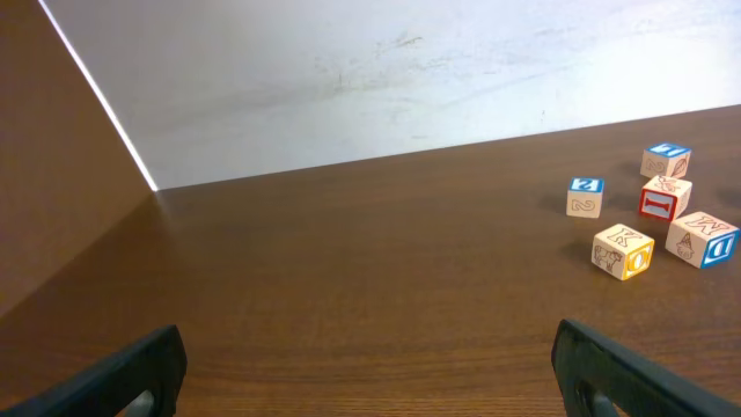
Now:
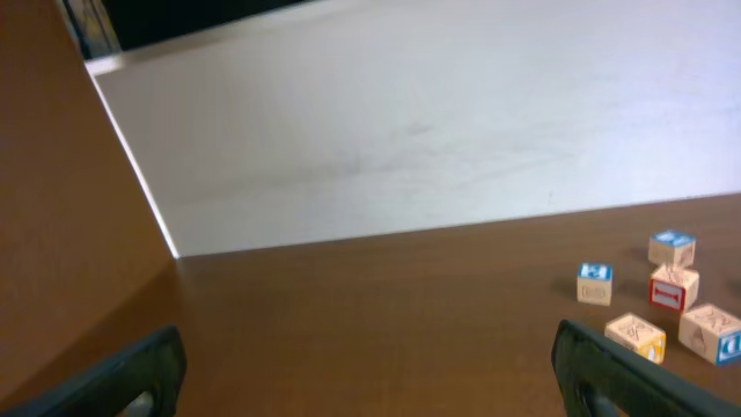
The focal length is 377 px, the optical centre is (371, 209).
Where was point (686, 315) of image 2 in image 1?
[675, 222]
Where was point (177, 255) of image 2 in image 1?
[156, 188]
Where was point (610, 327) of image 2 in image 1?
[599, 236]
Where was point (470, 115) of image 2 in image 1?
[460, 23]
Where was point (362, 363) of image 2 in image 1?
[347, 281]
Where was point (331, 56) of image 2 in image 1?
out of view
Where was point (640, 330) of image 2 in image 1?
[629, 237]
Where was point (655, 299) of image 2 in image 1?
[645, 210]
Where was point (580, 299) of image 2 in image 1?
[569, 213]
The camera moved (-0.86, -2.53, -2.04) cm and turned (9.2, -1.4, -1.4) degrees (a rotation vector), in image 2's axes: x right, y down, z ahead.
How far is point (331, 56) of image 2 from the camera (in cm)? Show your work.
Same point in image 1: out of view, so can't triangulate
Depth by eye ~ 56.6 cm
